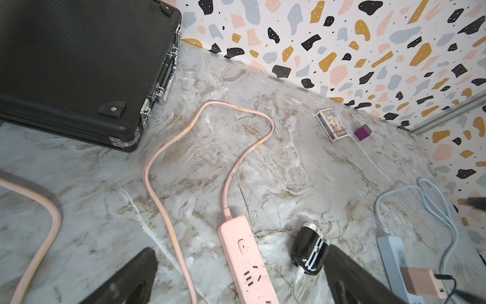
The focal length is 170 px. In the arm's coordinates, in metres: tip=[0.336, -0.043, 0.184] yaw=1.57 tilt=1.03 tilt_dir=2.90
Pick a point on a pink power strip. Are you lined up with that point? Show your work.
Pink power strip: at (255, 289)
Spot straight below the gripper: (194, 259)
Gap right in the image: about 0.078 m
Gap up in the image: about -0.033 m
Image right, in the arm's axes = (cos(yaw), sin(yaw)) = (cos(1.57), sin(1.57)) = (0.001, 1.000)
Image up, in the arm's axes = (-sin(yaw), cos(yaw)) = (-1.000, 0.001)
Move = gap right * image right + gap up * image up = 0.078 * (0.001, 1.000) + (-0.033) * (-1.000, 0.001) = (0.033, 0.078) m
New position = tip + move = (0.336, -0.043) + (0.033, 0.078) = (0.369, 0.035) m
Length of the move = sqrt(0.033^2 + 0.078^2) = 0.085 m
Lined up (within 0.02 m)? 0.085 >= 0.02, so no
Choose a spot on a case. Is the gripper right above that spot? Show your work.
Case: at (88, 55)
Spot straight below the gripper: (194, 259)
Gap right in the image: about -0.182 m
Gap up in the image: about 0.228 m
Image right, in the arm's axes = (cos(yaw), sin(yaw)) = (cos(1.57), sin(1.57)) = (0.001, 1.000)
Image up, in the arm's axes = (-sin(yaw), cos(yaw)) = (-1.000, 0.001)
Move = gap right * image right + gap up * image up = -0.182 * (0.001, 1.000) + 0.228 * (-1.000, 0.001) = (-0.228, -0.182) m
New position = tip + move = (0.336, -0.043) + (-0.228, -0.182) = (0.108, -0.225) m
Length of the move = sqrt((-0.228)^2 + (-0.182)^2) = 0.292 m
Lined up (within 0.02 m)? 0.292 >= 0.02, so no
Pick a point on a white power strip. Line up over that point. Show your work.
White power strip: at (390, 244)
Spot straight below the gripper: (194, 259)
Gap right in the image: about 0.387 m
Gap up in the image: about 0.025 m
Image right, in the arm's axes = (cos(yaw), sin(yaw)) = (cos(1.57), sin(1.57)) = (0.001, 1.000)
Image up, in the arm's axes = (-sin(yaw), cos(yaw)) = (-1.000, 0.001)
Move = gap right * image right + gap up * image up = 0.387 * (0.001, 1.000) + 0.025 * (-1.000, 0.001) = (-0.025, 0.387) m
New position = tip + move = (0.336, -0.043) + (-0.025, 0.387) = (0.311, 0.344) m
Length of the move = sqrt((-0.025)^2 + 0.387^2) = 0.388 m
Lined up before the move (within 0.02 m)? 0.388 >= 0.02, so no
